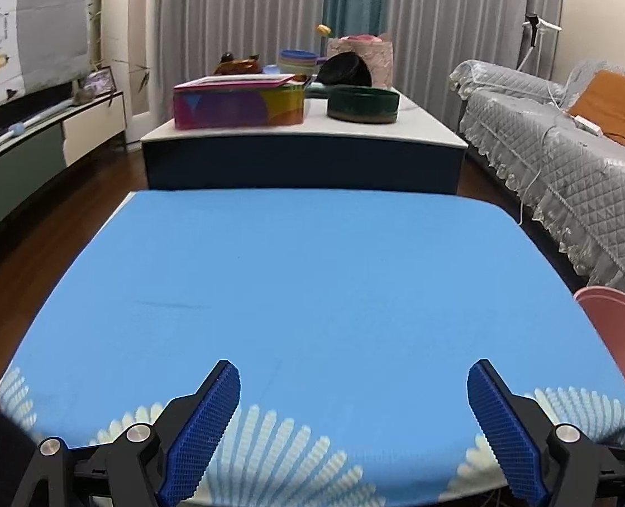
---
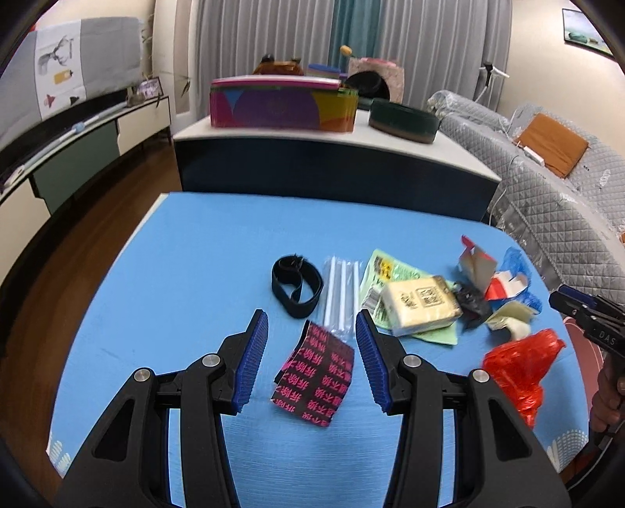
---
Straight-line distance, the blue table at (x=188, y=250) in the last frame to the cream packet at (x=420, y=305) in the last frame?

About 10.5 in, straight-line.

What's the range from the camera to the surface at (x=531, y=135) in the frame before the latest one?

The camera is 41.2 in from the surface at (x=531, y=135) in the frame before the latest one.

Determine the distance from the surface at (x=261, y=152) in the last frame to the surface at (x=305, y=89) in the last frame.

Just about 4.7 in.

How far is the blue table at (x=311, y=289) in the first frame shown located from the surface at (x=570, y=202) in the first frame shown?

About 36.9 in apart.

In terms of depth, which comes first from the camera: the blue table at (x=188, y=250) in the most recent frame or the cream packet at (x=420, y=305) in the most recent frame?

The cream packet is nearer.

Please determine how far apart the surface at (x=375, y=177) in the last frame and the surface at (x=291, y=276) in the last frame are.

It comes to 8.7 in.

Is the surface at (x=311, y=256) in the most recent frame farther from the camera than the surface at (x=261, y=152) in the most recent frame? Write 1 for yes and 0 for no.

0

